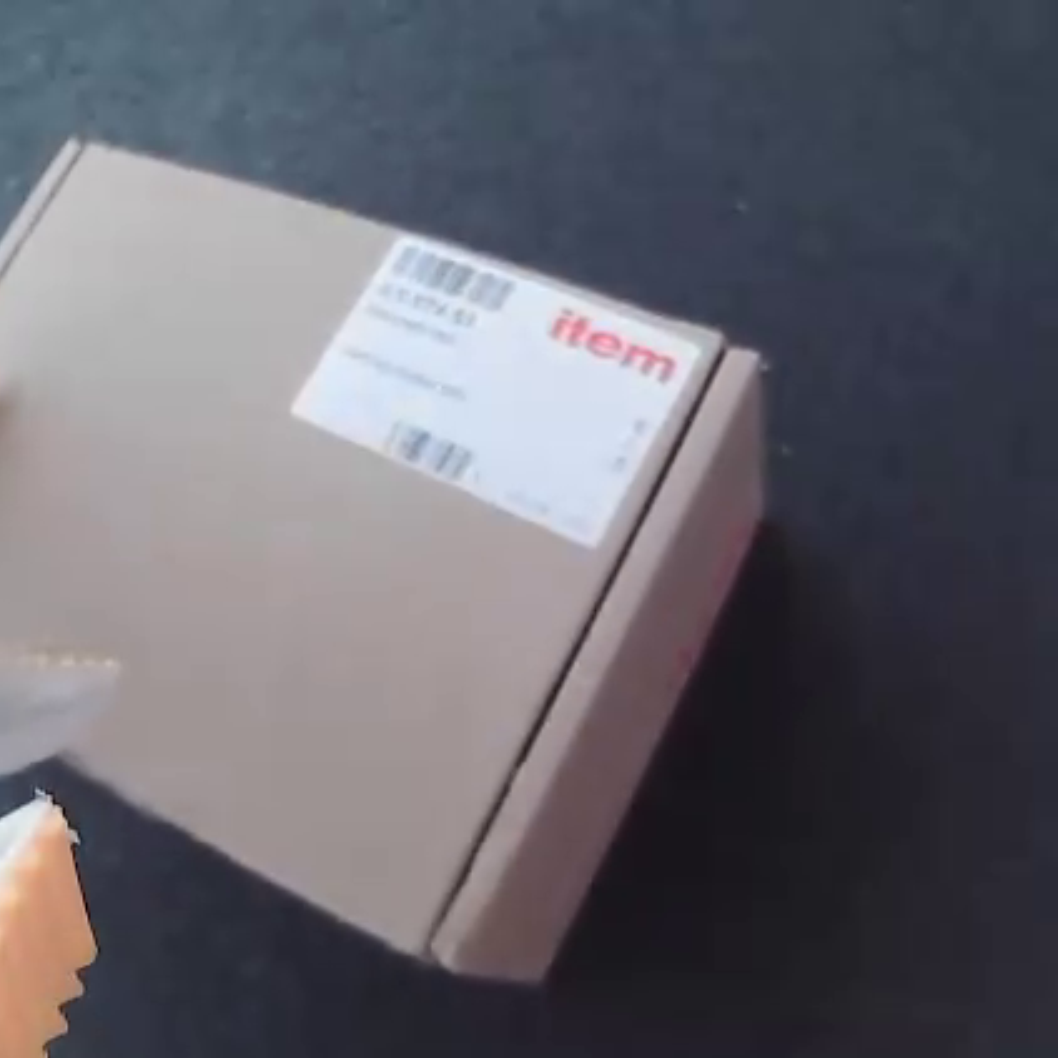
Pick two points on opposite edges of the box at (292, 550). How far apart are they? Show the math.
Actual size ≈ 12.3 cm
Opposite edges: (160, 815), (445, 245)
Size in the image = √((445 - 160)² + (815 - 245)²) = 637 px
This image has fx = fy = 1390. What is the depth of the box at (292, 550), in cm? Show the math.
Depth = focal length × actual size / size in the image = 1390 × 12.3 / 637 = 26.8 cm
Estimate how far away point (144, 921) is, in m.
0.331
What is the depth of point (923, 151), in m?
0.366
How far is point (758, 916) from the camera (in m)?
0.312
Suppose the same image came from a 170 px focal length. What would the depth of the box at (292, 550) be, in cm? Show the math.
Depth = focal length × actual size / size in the image = 170 × 12.3 / 637 = 3.3 cm
